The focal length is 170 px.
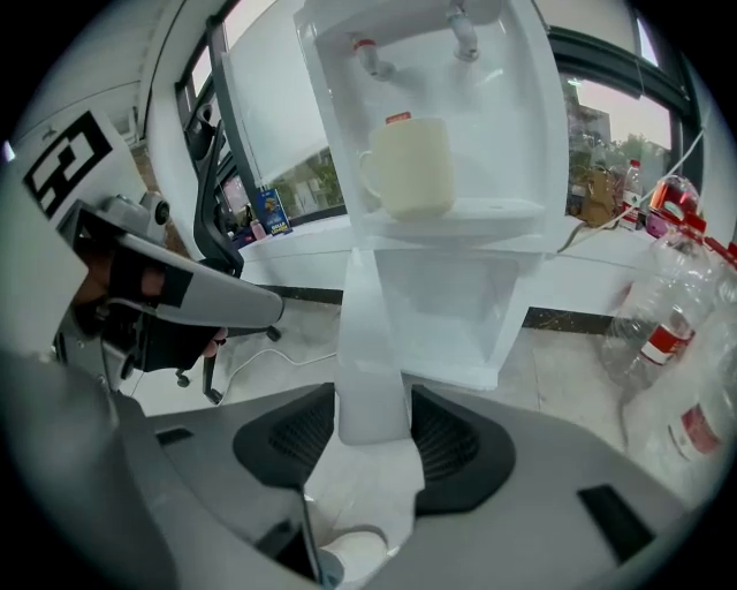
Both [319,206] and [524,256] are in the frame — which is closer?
[524,256]

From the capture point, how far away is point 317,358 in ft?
2.077

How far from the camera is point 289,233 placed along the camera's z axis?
33.43 inches

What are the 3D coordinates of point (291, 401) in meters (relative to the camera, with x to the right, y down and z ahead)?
(-0.038, 0.048, 0.071)

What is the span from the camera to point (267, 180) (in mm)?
985

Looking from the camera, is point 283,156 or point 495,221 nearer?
point 495,221

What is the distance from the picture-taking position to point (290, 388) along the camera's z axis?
1.813ft

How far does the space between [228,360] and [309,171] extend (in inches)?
45.01

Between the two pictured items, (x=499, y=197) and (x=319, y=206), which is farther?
(x=319, y=206)

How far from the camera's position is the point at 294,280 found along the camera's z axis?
3.063 ft

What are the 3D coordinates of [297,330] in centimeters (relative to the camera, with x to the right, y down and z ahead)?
(-36.0, 14.6, 80.4)

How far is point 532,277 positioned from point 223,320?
0.370 metres

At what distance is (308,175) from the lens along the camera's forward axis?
86.3cm

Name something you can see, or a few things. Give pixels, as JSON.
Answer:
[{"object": "water dispenser", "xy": [524, 126]}, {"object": "cabinet door", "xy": [369, 346]}]

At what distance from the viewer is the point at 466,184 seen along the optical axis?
0.181m

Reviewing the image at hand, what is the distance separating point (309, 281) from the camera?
34.60 inches

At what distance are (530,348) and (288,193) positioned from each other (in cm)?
149.4

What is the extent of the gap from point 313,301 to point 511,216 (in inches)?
37.99
